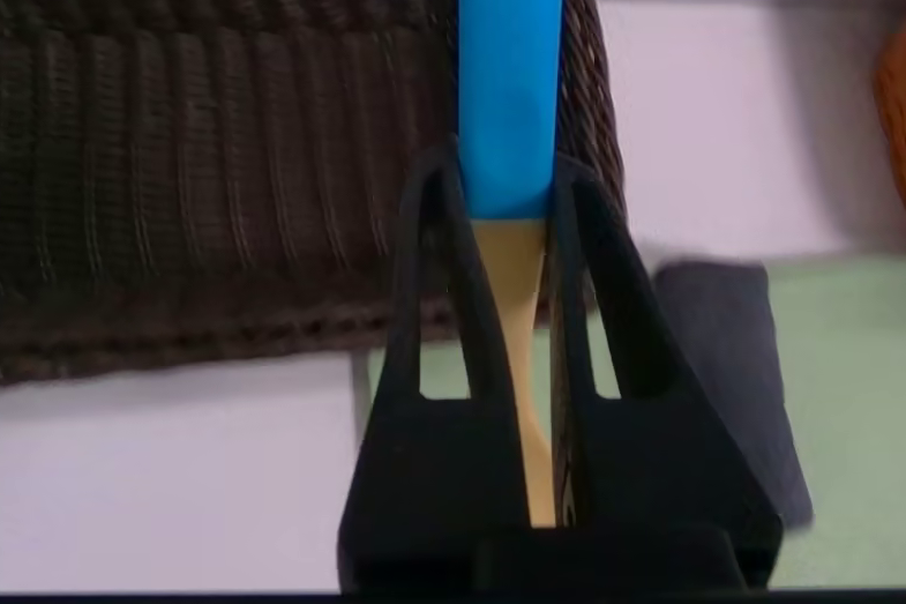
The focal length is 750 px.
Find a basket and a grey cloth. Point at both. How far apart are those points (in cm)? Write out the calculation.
Basket: pixel (95, 84), depth: about 35.7 cm
Grey cloth: pixel (710, 292), depth: about 35.2 cm
Difference in the image plane: about 31.0 cm
Depth difference = 35.7 - 35.2 = 0.5 cm
Distance = sqrt(difference in the image plane^2 + depth difference^2) = sqrt(31.0^2 + 0.5^2) = 31.0 cm
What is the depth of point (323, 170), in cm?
36.9
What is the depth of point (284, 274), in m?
0.35
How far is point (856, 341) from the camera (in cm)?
40.5
